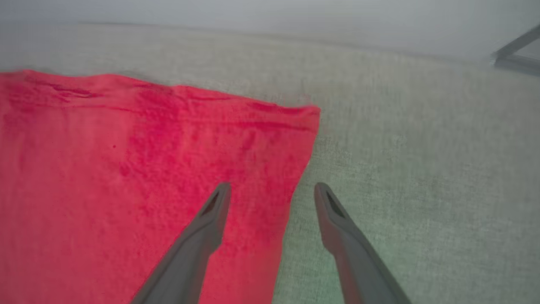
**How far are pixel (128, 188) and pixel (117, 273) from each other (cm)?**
6.8

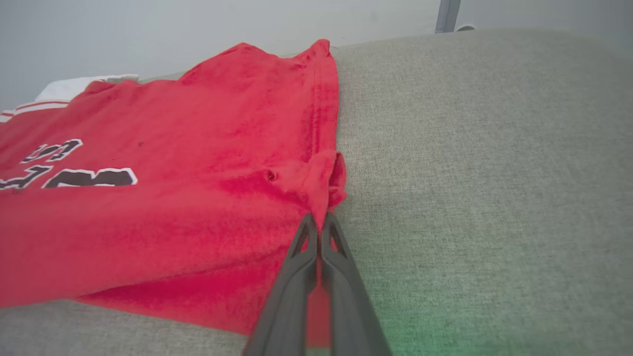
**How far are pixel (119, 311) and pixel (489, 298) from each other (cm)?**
18.7

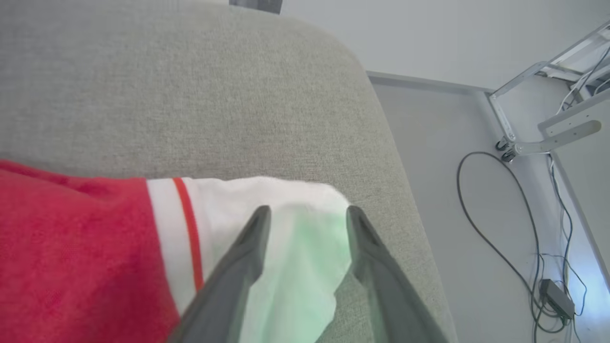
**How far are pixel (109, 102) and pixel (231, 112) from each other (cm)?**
8.6

